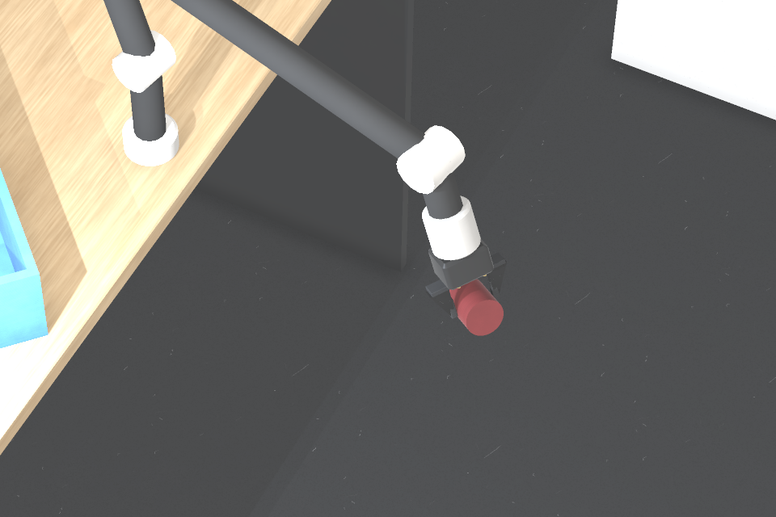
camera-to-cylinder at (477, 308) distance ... 3.14 metres
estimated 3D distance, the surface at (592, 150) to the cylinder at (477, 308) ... 1.49 metres
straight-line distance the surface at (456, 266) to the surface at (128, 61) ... 0.50 metres
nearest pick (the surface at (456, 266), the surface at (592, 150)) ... The surface at (456, 266)
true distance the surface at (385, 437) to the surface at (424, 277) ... 0.33 metres
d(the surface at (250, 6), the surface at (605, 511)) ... 1.05 metres
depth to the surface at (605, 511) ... 4.12 metres
